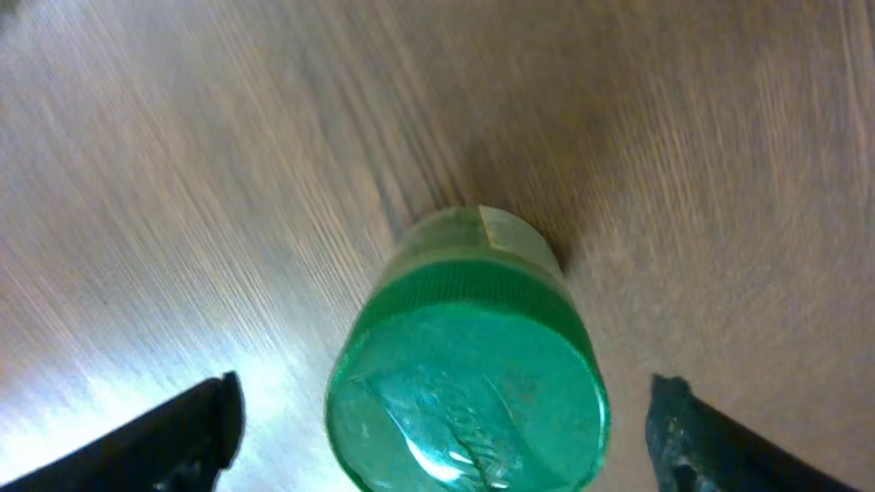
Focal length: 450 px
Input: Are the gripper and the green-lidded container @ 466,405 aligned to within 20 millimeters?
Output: yes
